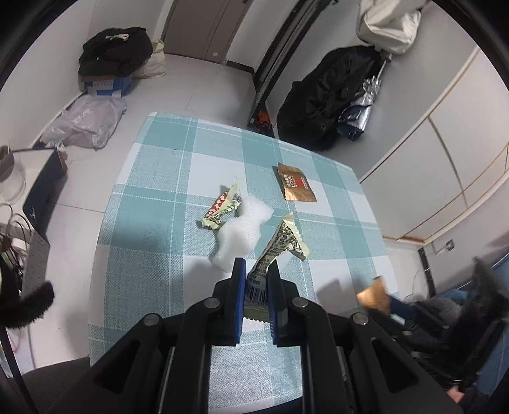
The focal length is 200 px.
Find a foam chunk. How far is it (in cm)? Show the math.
Location: (239, 235)
Edges: (225, 222), (255, 245)
Span in pixels = √((255 - 225)² + (245 - 222)²) = 38 px
Actual span ≈ 3.5 cm
Depth = focal length × actual span / span in pixels = 200 × 3.5 / 38 = 18.4 cm
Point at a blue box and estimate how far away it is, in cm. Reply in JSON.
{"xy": [119, 85], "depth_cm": 75.4}
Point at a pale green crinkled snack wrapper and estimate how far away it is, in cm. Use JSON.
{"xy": [228, 202], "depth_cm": 20.7}
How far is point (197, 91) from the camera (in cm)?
116.4
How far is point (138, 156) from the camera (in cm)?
19.8
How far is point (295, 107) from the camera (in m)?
0.540
